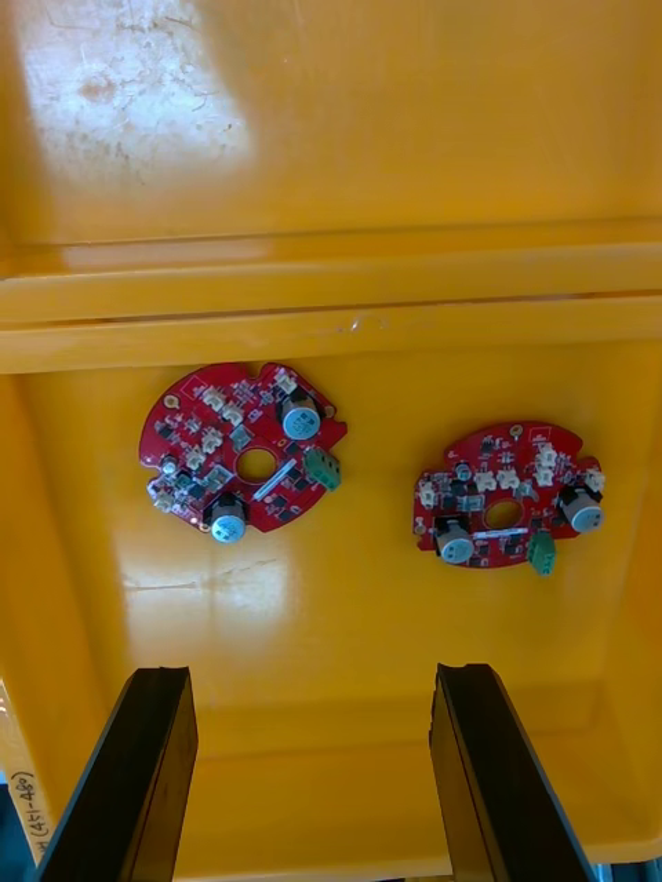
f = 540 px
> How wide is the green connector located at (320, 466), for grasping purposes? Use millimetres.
19 millimetres
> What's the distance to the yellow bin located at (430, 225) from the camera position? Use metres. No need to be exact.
0.23 metres
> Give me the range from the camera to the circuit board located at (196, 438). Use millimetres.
246 millimetres
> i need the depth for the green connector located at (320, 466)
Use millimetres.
247 millimetres
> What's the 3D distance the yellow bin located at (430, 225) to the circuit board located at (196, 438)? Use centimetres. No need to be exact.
14 centimetres
